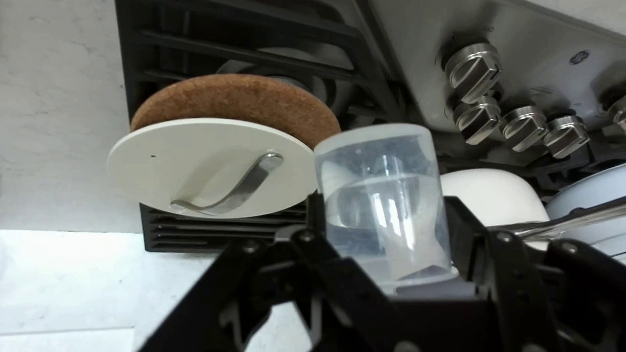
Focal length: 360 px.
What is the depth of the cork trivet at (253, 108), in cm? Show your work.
Actual size: about 14.3 cm
Opposite edges: (148, 98), (335, 116)
Apparent size = sqrt((335 - 148)^2 + (116 - 98)^2) = 188 px
Distance from the camera = focal length * actual size / apparent size = 360 * 14.3 / 188 = 27.4 cm
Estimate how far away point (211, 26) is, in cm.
23.1
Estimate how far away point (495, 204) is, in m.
0.378
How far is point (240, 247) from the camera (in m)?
0.114
